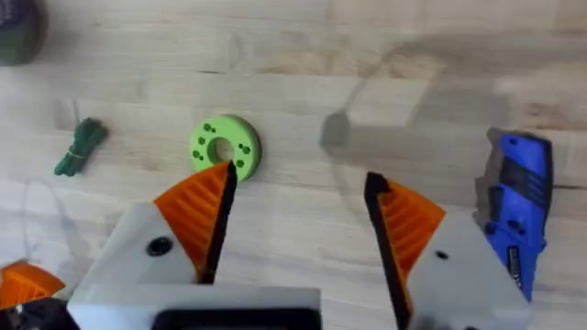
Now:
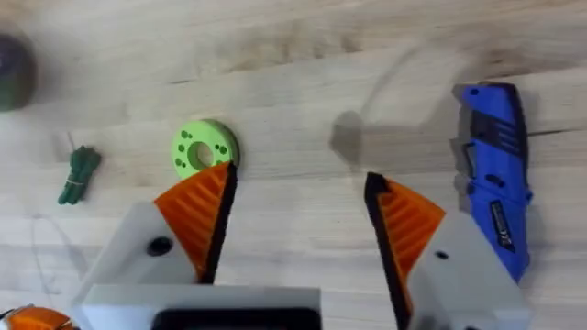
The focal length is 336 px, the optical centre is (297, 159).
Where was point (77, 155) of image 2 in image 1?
[82, 127]
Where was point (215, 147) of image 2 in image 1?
[239, 146]
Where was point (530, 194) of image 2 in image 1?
[545, 244]
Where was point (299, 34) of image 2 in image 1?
[345, 48]
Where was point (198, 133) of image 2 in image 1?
[222, 128]
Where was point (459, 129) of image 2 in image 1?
[487, 169]
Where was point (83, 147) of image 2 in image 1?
[89, 119]
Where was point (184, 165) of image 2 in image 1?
[202, 158]
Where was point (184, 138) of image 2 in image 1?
[206, 131]
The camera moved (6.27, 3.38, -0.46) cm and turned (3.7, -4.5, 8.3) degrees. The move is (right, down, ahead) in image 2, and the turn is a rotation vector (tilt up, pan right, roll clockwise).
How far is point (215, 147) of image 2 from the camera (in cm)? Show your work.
In image 1: (239, 146)
Lens distortion: small
With the camera's turn undone = (239, 146) rotated by (-3.7, 4.5, -8.3) degrees = (266, 174)
Shift in x = 266 - 215 = 51 px
Pixels from centre = 266 - 297 = -31 px
Depth = (focal length * move right - pixels from centre * move ahead) / shift = (336 * 6.27 - (-31) * (-0.46)) / 51 = (2106.72 - 14.26) / 51 = 2092.46 / 51 = 41.0 cm
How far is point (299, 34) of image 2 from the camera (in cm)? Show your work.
In image 1: (345, 48)
Lens distortion: small
With the camera's turn undone = (345, 48) rotated by (-3.7, 4.5, -8.3) degrees = (356, 63)
Shift in x = 356 - 299 = 57 px
Pixels from centre = 356 - 297 = 59 px
Depth = (focal length * move right - pixels from centre * move ahead) / shift = (336 * 6.27 - 59 * (-0.46)) / 57 = (2106.72 - (-27.14)) / 57 = 2133.86 / 57 = 37.4 cm
